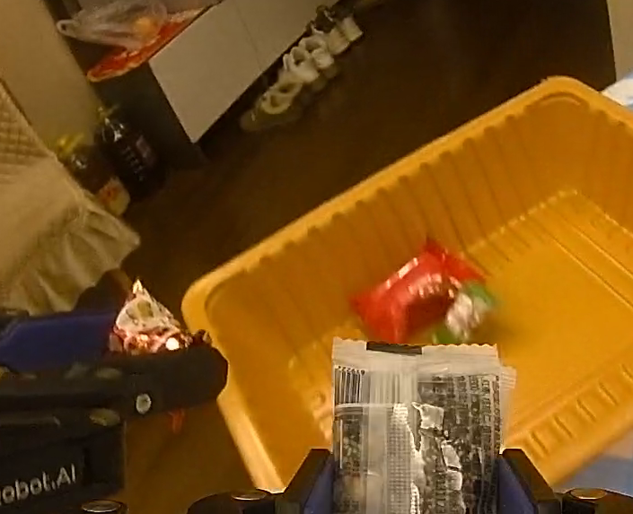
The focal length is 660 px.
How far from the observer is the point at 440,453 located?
0.440 feet

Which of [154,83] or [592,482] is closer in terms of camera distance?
[592,482]

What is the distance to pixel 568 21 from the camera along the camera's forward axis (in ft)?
6.883

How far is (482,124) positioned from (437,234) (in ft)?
0.237

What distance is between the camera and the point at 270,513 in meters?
0.095

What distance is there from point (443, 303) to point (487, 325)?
0.028 meters

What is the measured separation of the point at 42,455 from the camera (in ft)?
0.441

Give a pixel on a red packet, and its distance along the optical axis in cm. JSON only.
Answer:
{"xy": [409, 290], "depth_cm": 36.2}

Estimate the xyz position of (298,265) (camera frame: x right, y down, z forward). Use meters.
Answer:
(-0.010, 0.005, 0.384)

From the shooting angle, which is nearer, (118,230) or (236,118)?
(118,230)

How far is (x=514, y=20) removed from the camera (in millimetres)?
2219

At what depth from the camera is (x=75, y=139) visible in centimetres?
201.8

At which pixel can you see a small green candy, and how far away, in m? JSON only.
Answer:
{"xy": [474, 308], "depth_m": 0.345}

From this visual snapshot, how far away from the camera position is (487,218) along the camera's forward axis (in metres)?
0.406

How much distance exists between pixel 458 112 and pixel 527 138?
5.176 ft

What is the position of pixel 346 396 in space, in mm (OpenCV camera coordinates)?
(6, 30, 145)

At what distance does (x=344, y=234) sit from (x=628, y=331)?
167mm

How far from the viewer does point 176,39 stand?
6.474 feet

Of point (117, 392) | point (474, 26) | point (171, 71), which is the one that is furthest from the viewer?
point (474, 26)
